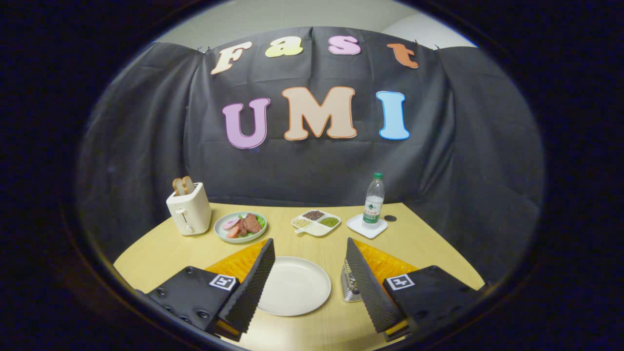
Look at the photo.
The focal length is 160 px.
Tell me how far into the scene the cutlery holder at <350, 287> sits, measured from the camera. around 0.228 metres
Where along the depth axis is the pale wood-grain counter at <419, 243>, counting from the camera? around 0.419 metres
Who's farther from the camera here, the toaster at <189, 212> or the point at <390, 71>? the point at <390, 71>
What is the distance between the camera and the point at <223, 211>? around 0.681 metres
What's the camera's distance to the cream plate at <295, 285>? around 0.289 metres
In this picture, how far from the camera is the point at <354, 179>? around 0.806 metres
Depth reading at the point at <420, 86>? around 0.616 metres
